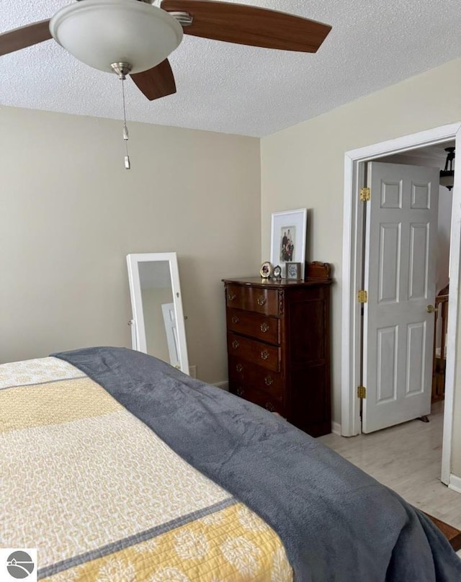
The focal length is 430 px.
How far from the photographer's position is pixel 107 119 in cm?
322

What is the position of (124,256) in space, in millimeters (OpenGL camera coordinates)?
(-824, 273, -3369)

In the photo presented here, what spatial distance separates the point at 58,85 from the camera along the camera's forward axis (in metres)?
2.54

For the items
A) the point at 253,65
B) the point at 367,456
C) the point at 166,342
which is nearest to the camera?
the point at 253,65

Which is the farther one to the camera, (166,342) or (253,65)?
(166,342)

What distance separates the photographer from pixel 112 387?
5.80 feet

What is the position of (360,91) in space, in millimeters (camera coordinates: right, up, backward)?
(833, 1280, -2764)

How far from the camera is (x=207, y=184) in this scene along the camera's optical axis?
3684 millimetres

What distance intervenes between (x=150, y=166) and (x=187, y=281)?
0.98 m

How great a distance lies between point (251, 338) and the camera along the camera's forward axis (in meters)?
3.41

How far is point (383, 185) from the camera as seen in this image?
309 cm

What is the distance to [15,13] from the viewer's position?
1.77m

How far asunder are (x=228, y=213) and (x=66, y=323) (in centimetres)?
164

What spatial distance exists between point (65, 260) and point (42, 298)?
318 mm

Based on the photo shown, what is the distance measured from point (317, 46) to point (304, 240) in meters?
2.05

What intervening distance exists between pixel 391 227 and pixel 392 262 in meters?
0.26

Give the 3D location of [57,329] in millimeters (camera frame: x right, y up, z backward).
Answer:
(-1262, -282, -3156)

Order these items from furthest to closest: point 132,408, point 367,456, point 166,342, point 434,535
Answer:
1. point 166,342
2. point 367,456
3. point 132,408
4. point 434,535

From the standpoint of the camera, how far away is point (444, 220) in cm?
434

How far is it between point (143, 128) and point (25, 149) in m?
0.88

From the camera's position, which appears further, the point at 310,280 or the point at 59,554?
the point at 310,280

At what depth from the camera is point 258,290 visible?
3246mm
